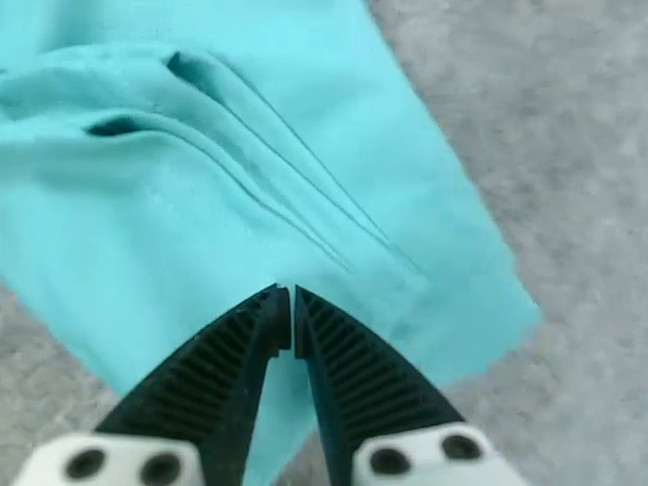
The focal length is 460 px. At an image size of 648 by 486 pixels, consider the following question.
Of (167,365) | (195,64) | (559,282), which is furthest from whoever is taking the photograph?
(559,282)

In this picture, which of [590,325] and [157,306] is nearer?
[157,306]

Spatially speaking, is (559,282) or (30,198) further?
(559,282)

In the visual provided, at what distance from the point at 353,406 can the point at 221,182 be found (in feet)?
0.24

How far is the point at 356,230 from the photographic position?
143mm

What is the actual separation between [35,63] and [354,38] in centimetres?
8.2

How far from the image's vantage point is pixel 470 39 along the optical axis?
141 mm

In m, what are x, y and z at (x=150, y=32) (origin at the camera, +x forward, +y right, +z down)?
(0.118, -0.043, -0.052)

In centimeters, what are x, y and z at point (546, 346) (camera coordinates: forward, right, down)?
(19.2, 9.5, 4.5)

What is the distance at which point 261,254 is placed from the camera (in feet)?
0.45

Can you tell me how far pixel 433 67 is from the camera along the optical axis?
0.14 metres

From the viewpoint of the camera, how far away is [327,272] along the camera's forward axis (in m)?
0.14

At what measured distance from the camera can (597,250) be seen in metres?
0.18

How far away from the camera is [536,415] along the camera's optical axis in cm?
20.5

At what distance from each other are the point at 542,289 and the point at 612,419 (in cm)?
9.2

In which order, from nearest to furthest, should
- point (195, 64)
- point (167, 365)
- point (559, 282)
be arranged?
point (167, 365)
point (195, 64)
point (559, 282)

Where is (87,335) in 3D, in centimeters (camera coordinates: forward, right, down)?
(13.5, -6.7, 2.9)

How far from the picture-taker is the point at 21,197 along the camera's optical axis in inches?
4.80

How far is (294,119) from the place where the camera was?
131 millimetres

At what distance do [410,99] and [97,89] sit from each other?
8.6 centimetres

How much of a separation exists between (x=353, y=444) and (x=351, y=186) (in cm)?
7.9

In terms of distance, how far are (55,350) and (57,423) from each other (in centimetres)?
2.8

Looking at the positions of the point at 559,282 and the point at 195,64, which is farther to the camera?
the point at 559,282
